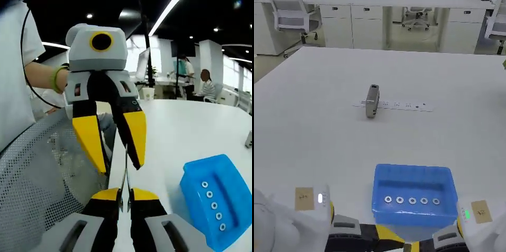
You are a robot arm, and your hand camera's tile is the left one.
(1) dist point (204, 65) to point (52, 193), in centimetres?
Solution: about 422.0 cm
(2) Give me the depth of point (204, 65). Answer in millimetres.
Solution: about 2551 mm
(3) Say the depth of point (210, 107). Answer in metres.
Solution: about 0.569 m
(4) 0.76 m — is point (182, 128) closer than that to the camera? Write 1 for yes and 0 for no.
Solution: 1
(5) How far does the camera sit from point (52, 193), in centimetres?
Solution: about 12.8 cm
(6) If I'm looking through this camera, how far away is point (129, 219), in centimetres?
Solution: about 12.9 cm
